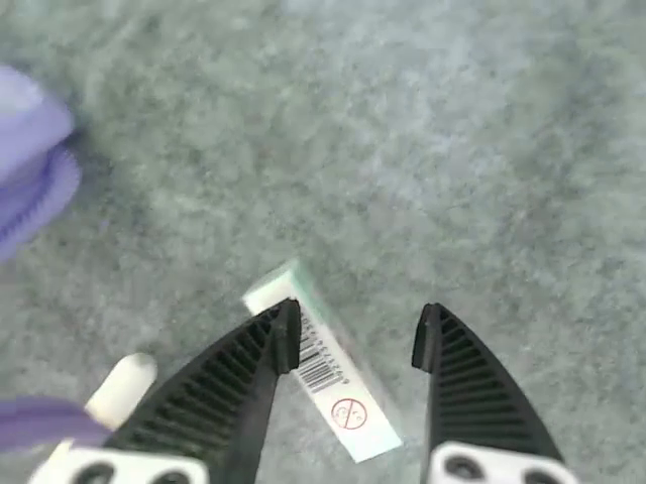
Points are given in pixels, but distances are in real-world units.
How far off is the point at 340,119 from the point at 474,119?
39mm

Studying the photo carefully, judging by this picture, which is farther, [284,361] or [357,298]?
[357,298]

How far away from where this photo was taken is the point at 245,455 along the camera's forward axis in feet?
0.30

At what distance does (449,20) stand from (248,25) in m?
0.06

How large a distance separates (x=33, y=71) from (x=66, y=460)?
4.15 inches

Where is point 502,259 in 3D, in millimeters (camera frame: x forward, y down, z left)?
(140, 5, -52)

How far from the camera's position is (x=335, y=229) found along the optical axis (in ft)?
0.45

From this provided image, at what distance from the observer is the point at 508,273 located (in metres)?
0.14

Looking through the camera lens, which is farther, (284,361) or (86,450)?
(284,361)

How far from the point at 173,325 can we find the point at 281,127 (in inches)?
2.65

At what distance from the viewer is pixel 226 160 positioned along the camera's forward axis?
131 mm

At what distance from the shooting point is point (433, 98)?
0.13 metres

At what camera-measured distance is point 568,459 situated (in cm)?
15.2

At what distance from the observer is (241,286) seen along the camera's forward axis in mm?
137

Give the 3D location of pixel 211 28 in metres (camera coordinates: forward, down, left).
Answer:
(0.126, -0.059, 0.033)

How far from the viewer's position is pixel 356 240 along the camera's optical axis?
137mm

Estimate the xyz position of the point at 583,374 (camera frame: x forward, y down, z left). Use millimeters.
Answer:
(148, 43, -81)

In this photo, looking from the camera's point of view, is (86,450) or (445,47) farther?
(445,47)

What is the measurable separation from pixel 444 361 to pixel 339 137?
0.07 meters

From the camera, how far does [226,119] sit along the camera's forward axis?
0.13 meters

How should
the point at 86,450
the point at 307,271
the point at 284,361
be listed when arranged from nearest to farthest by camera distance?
the point at 86,450 → the point at 284,361 → the point at 307,271

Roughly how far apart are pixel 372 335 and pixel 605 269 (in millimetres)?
75

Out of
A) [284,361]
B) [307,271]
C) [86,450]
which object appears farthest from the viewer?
[307,271]
